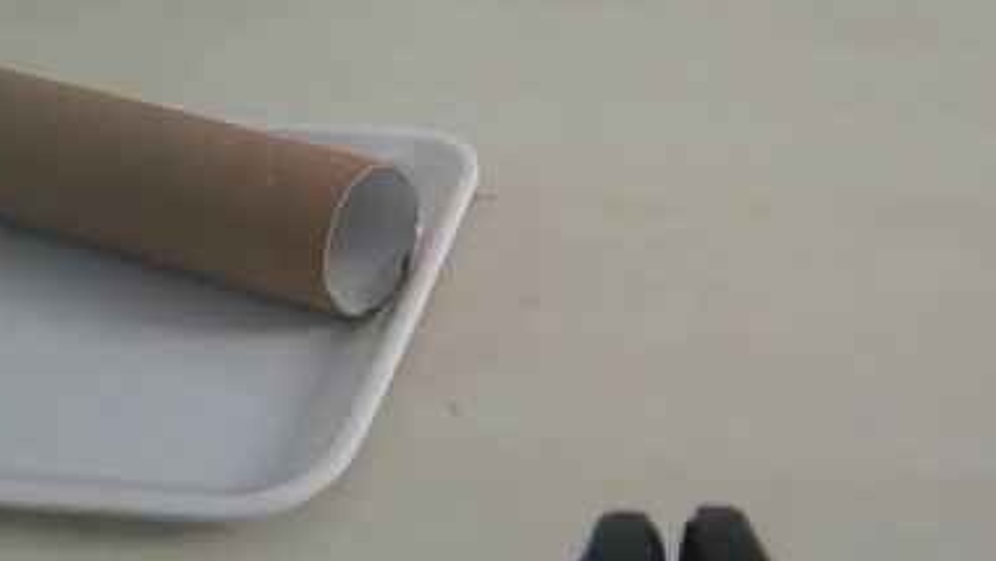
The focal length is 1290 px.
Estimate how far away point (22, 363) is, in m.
0.410
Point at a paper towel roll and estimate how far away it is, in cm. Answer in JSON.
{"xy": [287, 218], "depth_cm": 39.9}
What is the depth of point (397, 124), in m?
0.532
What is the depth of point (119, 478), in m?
0.368
